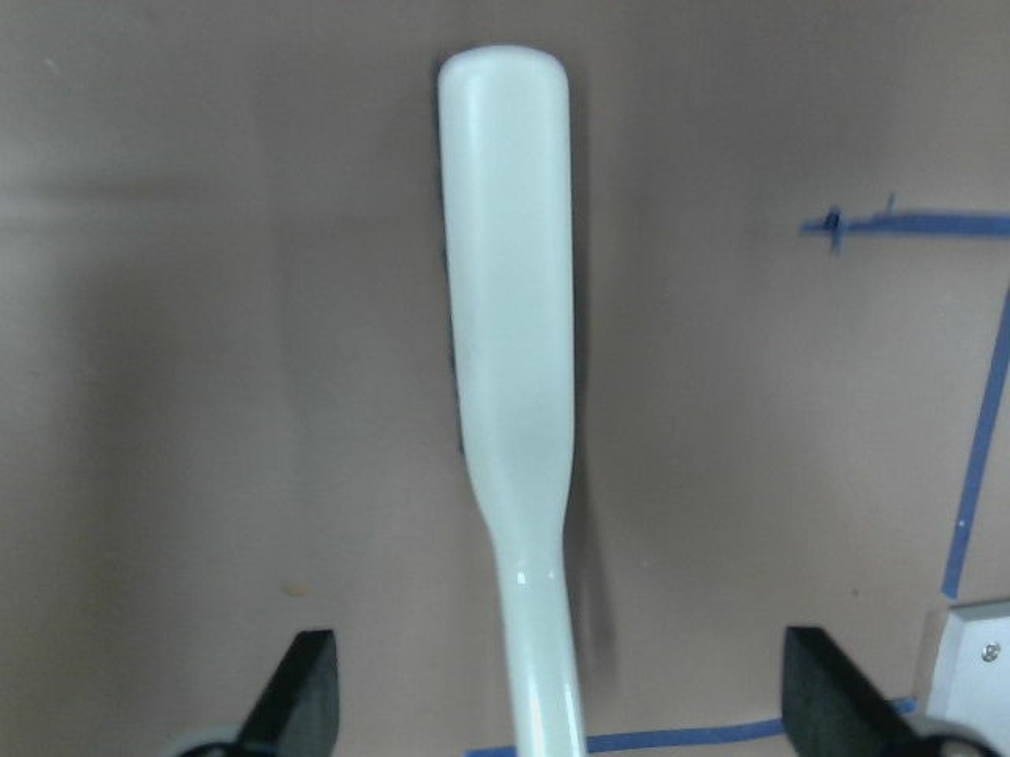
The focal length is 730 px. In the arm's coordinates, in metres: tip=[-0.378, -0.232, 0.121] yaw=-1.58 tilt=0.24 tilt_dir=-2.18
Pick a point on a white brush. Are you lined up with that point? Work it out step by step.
White brush: at (502, 95)
Going straight down, the gripper lands at: (496, 492)
Offset right in the picture ≈ 0.004 m
Offset up in the picture ≈ 0.123 m
Picture right, in the arm's axes = (cos(yaw), sin(yaw)) = (cos(-1.58), sin(-1.58)) = (-0.009, -1.000)
Picture up, in the arm's axes = (-sin(yaw), cos(yaw)) = (1.000, -0.009)
Move = offset right × picture right + offset up × picture up = 0.004 × (-0.009, -1.000) + 0.123 × (1.000, -0.009) = (0.123, -0.005) m
Goal = tip + move = (-0.378, -0.232) + (0.123, -0.005) = (-0.255, -0.237) m
Distance to move = √(0.123² + (-0.005)²) = 0.123 m
Lined up (within 0.02 m)? 0.123 ≥ 0.02, so no
